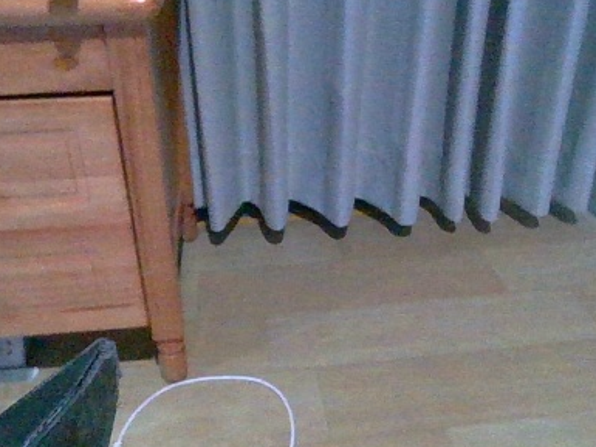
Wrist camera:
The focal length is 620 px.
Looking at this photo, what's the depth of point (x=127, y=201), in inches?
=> 27.0 in.
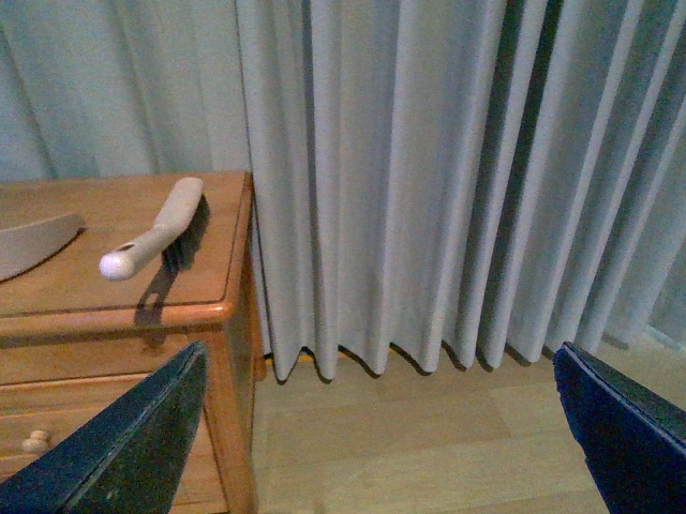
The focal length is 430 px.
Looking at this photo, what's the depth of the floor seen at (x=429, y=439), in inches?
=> 34.7 in.
